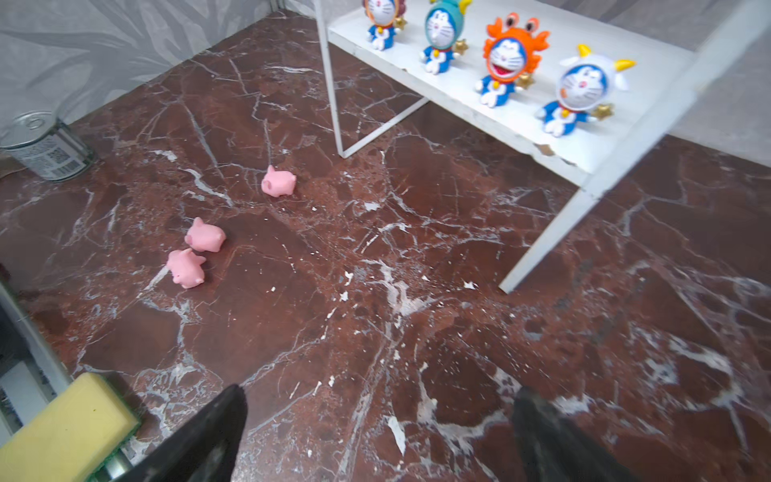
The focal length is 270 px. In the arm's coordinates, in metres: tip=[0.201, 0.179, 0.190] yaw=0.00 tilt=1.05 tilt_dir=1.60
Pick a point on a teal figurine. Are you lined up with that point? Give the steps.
Teal figurine: at (440, 34)
Where the gripper would land if lowered vertically: (382, 420)
Offset right in the picture ≈ 0.052 m
Offset up in the picture ≈ 0.225 m
Picture right, in the arm's axes = (cos(yaw), sin(yaw)) = (cos(0.00), sin(0.00)) = (1.000, 0.000)
Picture up, in the arm's axes = (-sin(yaw), cos(yaw)) = (0.000, 1.000)
Move = offset right × picture right + offset up × picture up = 0.052 × (1.000, 0.000) + 0.225 × (0.000, 1.000) = (0.052, 0.225) m
Goal = tip + move = (0.201, 0.179) + (0.052, 0.225) = (0.253, 0.404) m
Distance to move = √(0.052² + 0.225²) = 0.231 m
Lined up (within 0.02 m)? 0.231 ≥ 0.02, so no
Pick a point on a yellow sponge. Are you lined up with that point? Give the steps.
Yellow sponge: at (60, 447)
Where the gripper would land if lowered vertically: (382, 420)
Offset right in the picture ≈ -0.266 m
Offset up in the picture ≈ -0.018 m
Picture right, in the arm's axes = (cos(yaw), sin(yaw)) = (cos(0.00), sin(0.00)) = (1.000, 0.000)
Picture up, in the arm's axes = (-sin(yaw), cos(yaw)) = (0.000, 1.000)
Move = offset right × picture right + offset up × picture up = -0.266 × (1.000, 0.000) + (-0.018) × (0.000, 1.000) = (-0.266, -0.018) m
Goal = tip + move = (0.201, 0.179) + (-0.266, -0.018) = (-0.065, 0.161) m
Distance to move = √((-0.266)² + (-0.018)²) = 0.267 m
Lined up (within 0.02 m)? 0.267 ≥ 0.02, so no
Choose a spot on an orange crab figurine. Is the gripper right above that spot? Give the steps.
Orange crab figurine: at (512, 47)
Where the gripper would land if lowered vertically: (382, 420)
Offset right in the picture ≈ 0.091 m
Offset up in the picture ≈ 0.184 m
Picture right, in the arm's axes = (cos(yaw), sin(yaw)) = (cos(0.00), sin(0.00)) = (1.000, 0.000)
Picture up, in the arm's axes = (-sin(yaw), cos(yaw)) = (0.000, 1.000)
Move = offset right × picture right + offset up × picture up = 0.091 × (1.000, 0.000) + 0.184 × (0.000, 1.000) = (0.091, 0.184) m
Goal = tip + move = (0.201, 0.179) + (0.091, 0.184) = (0.292, 0.363) m
Distance to move = √(0.091² + 0.184²) = 0.205 m
Lined up (within 0.02 m)? 0.205 ≥ 0.02, so no
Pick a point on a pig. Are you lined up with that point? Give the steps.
Pig: at (204, 238)
Where the gripper would land if lowered vertically: (382, 420)
Offset right in the picture ≈ -0.209 m
Offset up in the picture ≈ 0.175 m
Picture right, in the arm's axes = (cos(yaw), sin(yaw)) = (cos(0.00), sin(0.00)) = (1.000, 0.000)
Picture up, in the arm's axes = (-sin(yaw), cos(yaw)) = (0.000, 1.000)
Move = offset right × picture right + offset up × picture up = -0.209 × (1.000, 0.000) + 0.175 × (0.000, 1.000) = (-0.209, 0.175) m
Goal = tip + move = (0.201, 0.179) + (-0.209, 0.175) = (-0.008, 0.354) m
Distance to move = √((-0.209)² + 0.175²) = 0.273 m
Lined up (within 0.02 m)? 0.273 ≥ 0.02, so no
